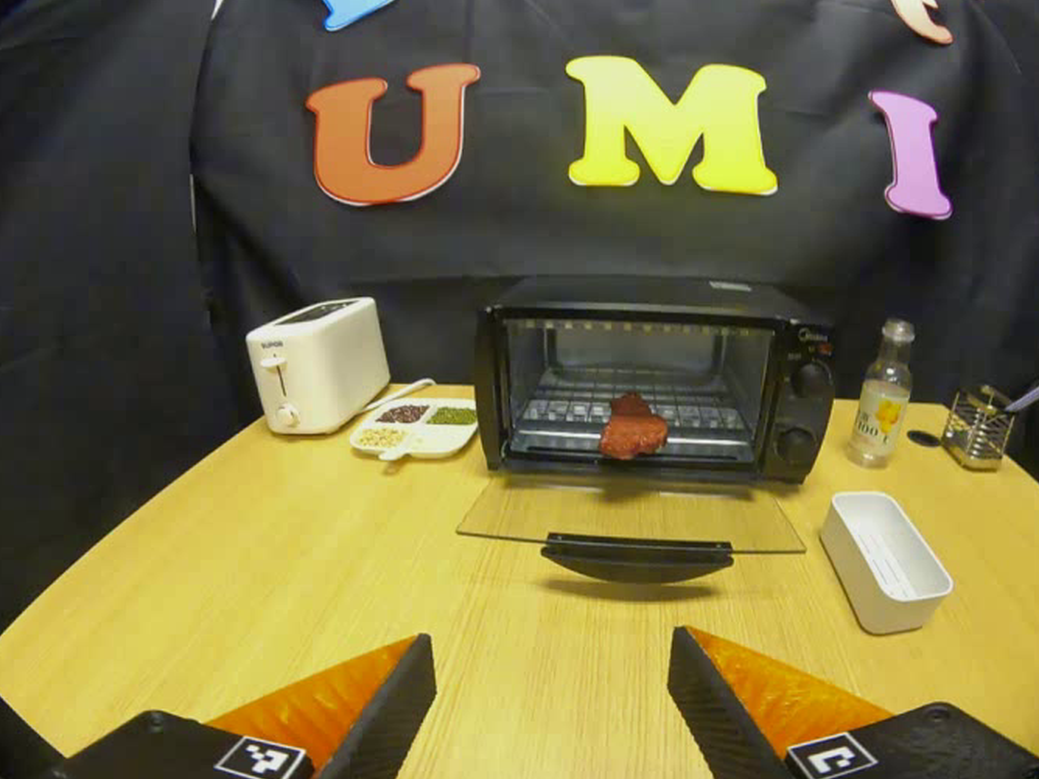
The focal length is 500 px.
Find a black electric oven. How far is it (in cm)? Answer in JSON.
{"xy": [655, 369], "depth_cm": 64.1}
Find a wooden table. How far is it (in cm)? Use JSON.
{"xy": [439, 610], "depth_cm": 32.3}
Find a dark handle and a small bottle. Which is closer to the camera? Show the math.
Dark handle: pixel (633, 557), depth: about 31.6 cm
Small bottle: pixel (881, 395), depth: about 44.2 cm
Depths: 31.6 < 44.2
Closer to the camera: dark handle
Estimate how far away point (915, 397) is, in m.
0.726
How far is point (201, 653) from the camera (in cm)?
25.4
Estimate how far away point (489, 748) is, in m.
0.220
